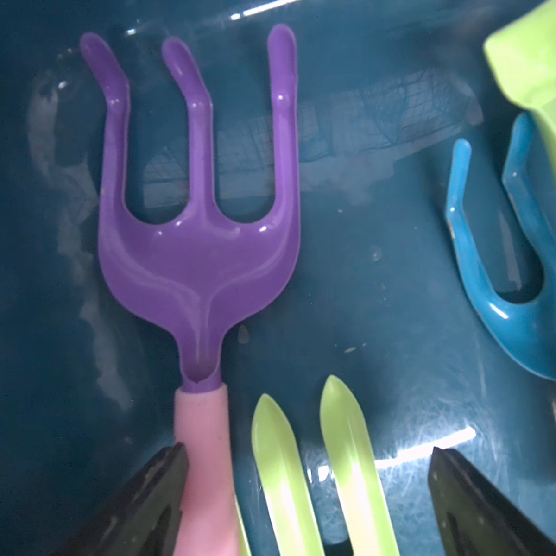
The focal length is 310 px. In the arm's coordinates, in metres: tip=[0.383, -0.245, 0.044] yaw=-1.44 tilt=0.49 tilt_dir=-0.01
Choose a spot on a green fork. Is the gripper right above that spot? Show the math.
Green fork: pixel (546, 56)
Spot straight below the gripper: (301, 426)
Gap right in the picture: about 0.070 m
Gap up in the picture: about 0.112 m
Picture right, in the arm's axes = (cos(yaw), sin(yaw)) = (cos(-1.44), sin(-1.44)) = (0.130, -0.991)
Picture up, in the arm's axes = (-sin(yaw), cos(yaw)) = (0.991, 0.130)
Move = gap right * picture right + gap up * picture up = 0.070 * (0.130, -0.991) + 0.112 * (0.991, 0.130) = (0.120, -0.055) m
New position = tip + move = (0.383, -0.245) + (0.120, -0.055) = (0.503, -0.300) m
Distance to move = sqrt(0.120^2 + (-0.055)^2) = 0.132 m
Lined up (within 0.02 m)? 0.132 >= 0.02, so no
